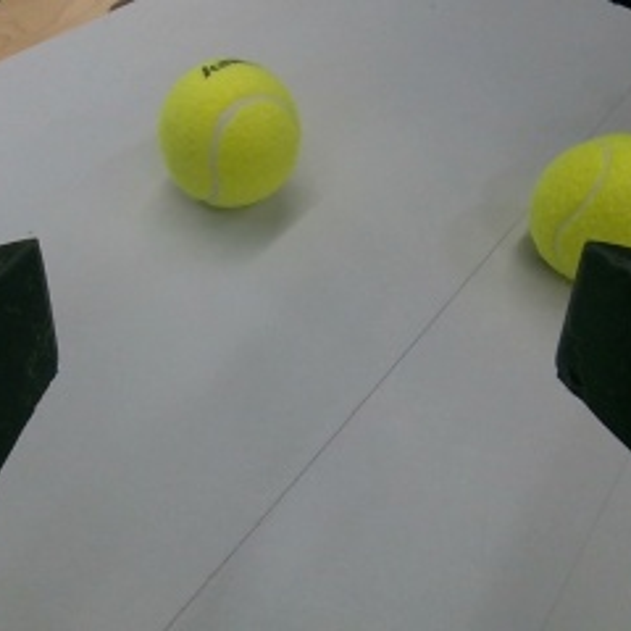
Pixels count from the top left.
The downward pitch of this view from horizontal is 54 deg.
